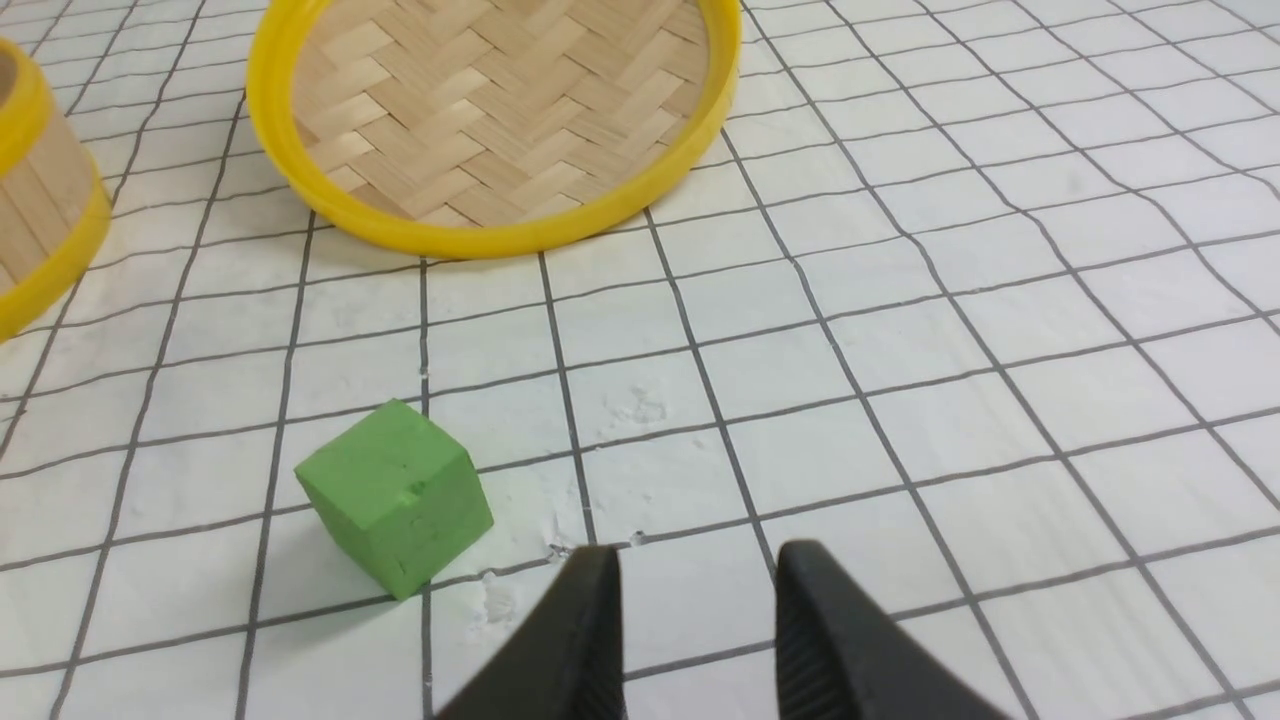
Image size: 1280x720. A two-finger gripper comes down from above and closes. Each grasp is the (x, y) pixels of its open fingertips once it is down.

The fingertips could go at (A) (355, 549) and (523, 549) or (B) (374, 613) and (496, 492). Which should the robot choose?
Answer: B

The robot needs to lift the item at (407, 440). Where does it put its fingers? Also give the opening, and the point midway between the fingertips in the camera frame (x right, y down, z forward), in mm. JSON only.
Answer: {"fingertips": [[296, 618], [510, 454]], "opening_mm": 72, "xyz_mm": [-63, 45, 252]}

